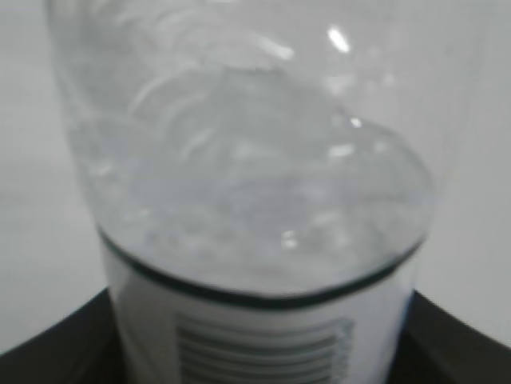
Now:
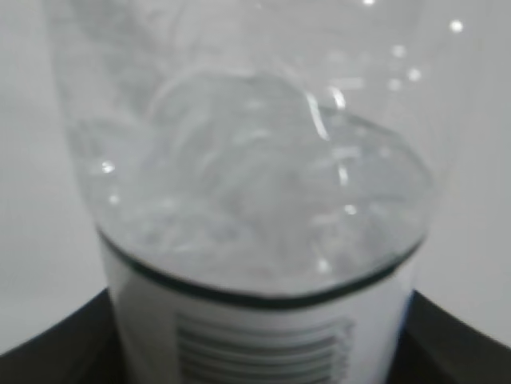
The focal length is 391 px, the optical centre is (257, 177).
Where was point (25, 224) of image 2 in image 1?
[78, 272]
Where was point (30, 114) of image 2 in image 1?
[60, 169]
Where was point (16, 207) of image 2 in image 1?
[66, 258]
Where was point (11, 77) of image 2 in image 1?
[35, 140]
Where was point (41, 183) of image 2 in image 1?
[84, 231]
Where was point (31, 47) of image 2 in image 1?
[48, 108]
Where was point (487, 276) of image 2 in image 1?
out of view
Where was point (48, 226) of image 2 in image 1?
[98, 268]
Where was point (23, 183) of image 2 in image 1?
[67, 235]
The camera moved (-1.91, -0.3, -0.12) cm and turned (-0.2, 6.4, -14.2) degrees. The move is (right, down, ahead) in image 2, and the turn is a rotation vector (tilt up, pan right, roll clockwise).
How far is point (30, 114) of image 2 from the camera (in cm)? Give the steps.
Match in image 1: (60, 169)
Lens distortion: small
With the camera's turn undone = (60, 169) rotated by (0.2, -6.4, 14.2) degrees = (11, 110)
Shift in x = 11 - 30 = -19 px
Pixels from centre = 11 - 257 = -246 px
Depth = (focal length · move right - pixels from centre · move ahead) / shift = (391 · (-1.91) - (-246) · (-0.12)) / (-19) = (-746.81 - 29.52) / (-19) = -776.33 / (-19) = 40.9 cm
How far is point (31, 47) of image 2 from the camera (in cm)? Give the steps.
Match in image 1: (48, 108)
Lens distortion: small
With the camera's turn undone = (48, 108) rotated by (0.2, -6.4, 14.2) degrees = (14, 44)
Shift in x = 14 - 31 = -17 px
Pixels from centre = 14 - 257 = -243 px
Depth = (focal length · move right - pixels from centre · move ahead) / shift = (391 · (-1.91) - (-243) · (-0.12)) / (-17) = (-746.81 - 29.16) / (-17) = -775.97 / (-17) = 45.6 cm
